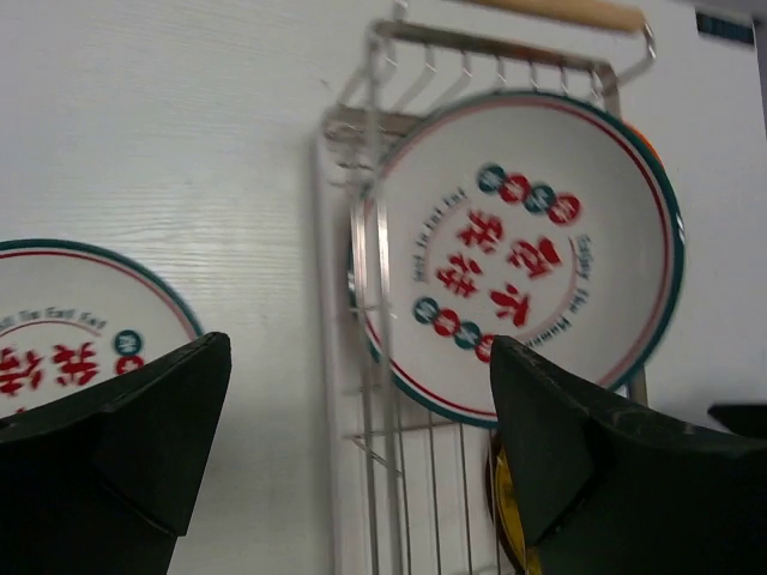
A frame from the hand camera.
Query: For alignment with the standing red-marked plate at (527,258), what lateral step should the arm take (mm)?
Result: right: 97
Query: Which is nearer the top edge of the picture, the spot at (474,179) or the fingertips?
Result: the spot at (474,179)
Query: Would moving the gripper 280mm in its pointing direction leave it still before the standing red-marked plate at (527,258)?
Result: no
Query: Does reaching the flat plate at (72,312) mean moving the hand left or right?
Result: left
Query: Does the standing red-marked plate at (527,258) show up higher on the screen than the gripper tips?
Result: yes
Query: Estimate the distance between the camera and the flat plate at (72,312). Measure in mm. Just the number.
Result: 305
